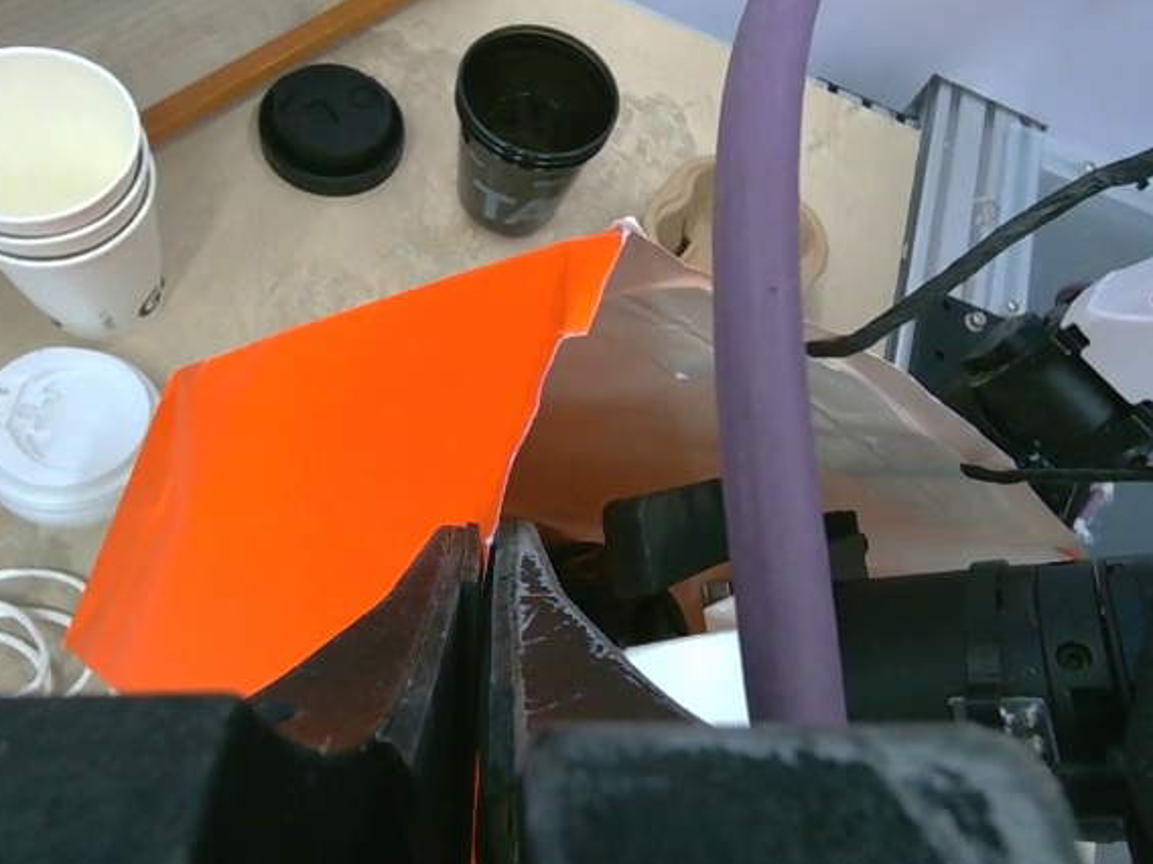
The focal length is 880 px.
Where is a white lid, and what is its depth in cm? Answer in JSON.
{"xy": [63, 408], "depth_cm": 42.9}
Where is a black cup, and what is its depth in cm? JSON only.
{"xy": [536, 88], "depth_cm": 50.3}
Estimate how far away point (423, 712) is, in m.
0.073
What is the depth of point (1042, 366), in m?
0.433
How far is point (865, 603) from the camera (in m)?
0.192
